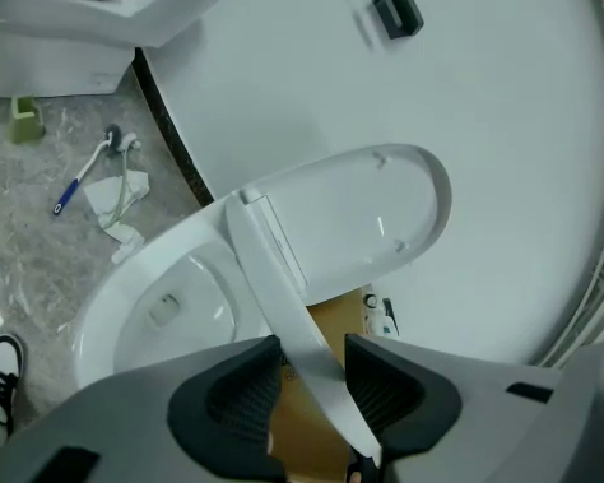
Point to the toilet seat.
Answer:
(286, 300)

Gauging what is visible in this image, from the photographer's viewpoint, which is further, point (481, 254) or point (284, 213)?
point (481, 254)

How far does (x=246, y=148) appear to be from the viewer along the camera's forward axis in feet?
2.360

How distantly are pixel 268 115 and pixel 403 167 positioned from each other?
0.514 meters

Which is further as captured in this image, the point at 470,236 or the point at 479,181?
the point at 470,236

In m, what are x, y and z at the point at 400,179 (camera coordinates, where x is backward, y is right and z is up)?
(-0.466, 0.263, 0.169)

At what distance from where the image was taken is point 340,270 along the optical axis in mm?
572

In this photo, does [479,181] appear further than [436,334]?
No

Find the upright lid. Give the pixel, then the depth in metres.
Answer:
[351,218], 0.515 metres

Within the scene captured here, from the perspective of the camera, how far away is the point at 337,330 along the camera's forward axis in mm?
495

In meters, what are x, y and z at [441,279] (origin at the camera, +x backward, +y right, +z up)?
(-0.856, 0.726, -0.200)

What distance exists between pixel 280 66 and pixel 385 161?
1.659 ft

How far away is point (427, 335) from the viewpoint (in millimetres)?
1092

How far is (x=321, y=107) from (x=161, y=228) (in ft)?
2.482

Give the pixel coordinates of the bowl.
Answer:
[158, 300]

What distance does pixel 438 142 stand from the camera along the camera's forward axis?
0.565 m

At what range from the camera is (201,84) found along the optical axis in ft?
1.979

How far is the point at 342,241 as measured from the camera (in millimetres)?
541

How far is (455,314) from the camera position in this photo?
95.7cm

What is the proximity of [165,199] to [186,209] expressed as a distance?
0.116 metres
